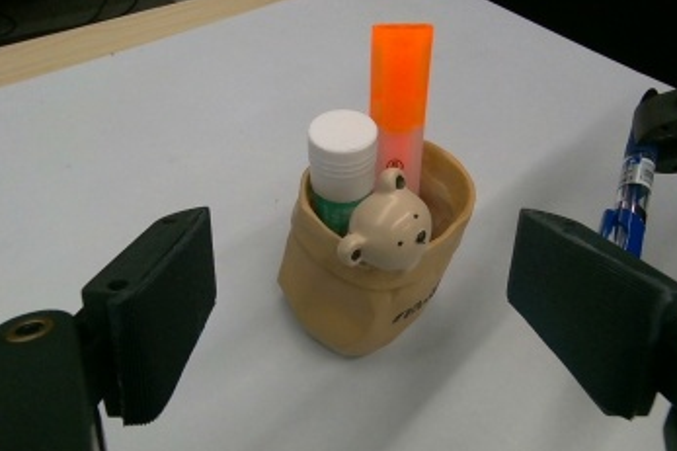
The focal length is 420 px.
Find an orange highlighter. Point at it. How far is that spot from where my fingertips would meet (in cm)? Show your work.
Where the fingertips would meet: pixel (373, 254), depth ≈ 11.2 cm
Orange highlighter: pixel (402, 40), depth ≈ 16.0 cm
Forward = object depth - fingertip depth = 16.0 - 11.2 = 4.8 cm
Right of the fingertips ≈ 1.6 cm
Down from the fingertips ≈ -7.9 cm
Total distance = √(forward² + right² + down²) = √(4.8² + 1.6² + (-7.9)²) = 9.4 cm
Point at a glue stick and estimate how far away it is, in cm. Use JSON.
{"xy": [342, 133], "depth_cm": 15.1}
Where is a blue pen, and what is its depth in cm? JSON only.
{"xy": [623, 219], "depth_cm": 16.1}
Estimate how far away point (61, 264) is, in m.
0.23
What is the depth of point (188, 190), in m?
0.27
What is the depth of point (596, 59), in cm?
43.1
